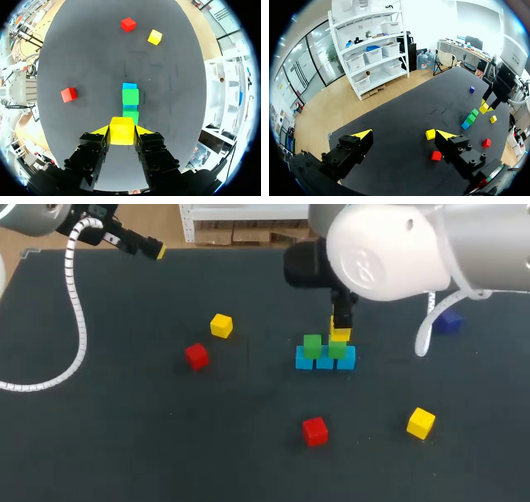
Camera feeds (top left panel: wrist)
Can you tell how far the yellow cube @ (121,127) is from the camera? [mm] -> Estimated at 93mm.
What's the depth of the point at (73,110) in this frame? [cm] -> Around 20.7cm.
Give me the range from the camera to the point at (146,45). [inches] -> 8.2in or so.
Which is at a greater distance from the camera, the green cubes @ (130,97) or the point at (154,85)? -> The point at (154,85), it's more distant.
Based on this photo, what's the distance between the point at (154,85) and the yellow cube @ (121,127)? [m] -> Close to 0.162m.
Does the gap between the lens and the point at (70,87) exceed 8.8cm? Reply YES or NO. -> YES.
